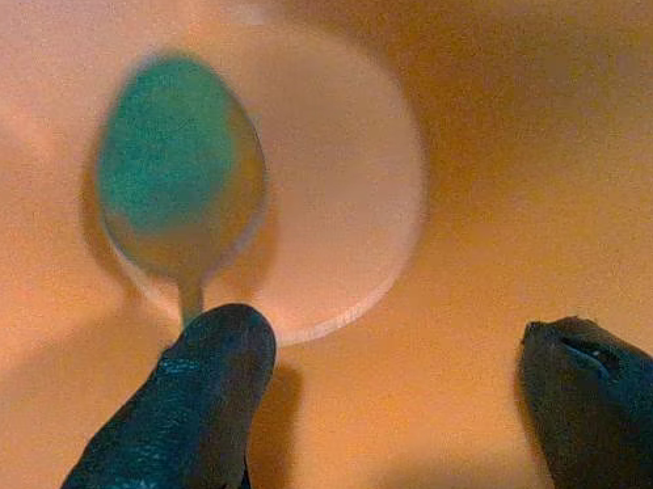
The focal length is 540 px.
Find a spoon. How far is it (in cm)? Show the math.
Location: (155, 199)
Edges: (116, 102), (241, 247)
Span in pixels = √((241 − 116)² + (247 − 102)²) = 191 px
Physical span ≈ 5.1 cm
Depth = focal length × physical span ÷ span in pixels = 540 × 5.1 ÷ 191 = 14.4 cm
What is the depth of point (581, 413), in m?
0.081
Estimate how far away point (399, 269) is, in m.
0.152
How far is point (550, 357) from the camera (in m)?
0.091
